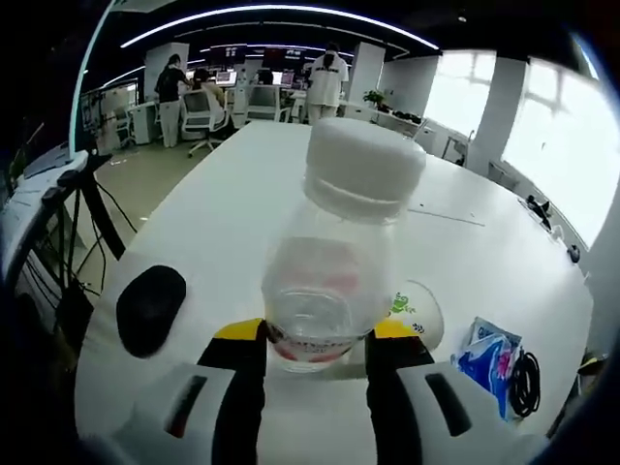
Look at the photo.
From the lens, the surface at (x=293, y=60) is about 2.28 metres away.
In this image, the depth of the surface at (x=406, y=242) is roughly 0.30 metres.
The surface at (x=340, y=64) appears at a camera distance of 1.94 metres.
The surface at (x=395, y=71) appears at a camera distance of 4.40 metres.
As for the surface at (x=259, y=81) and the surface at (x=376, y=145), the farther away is the surface at (x=259, y=81).
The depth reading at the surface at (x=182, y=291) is 0.16 metres.
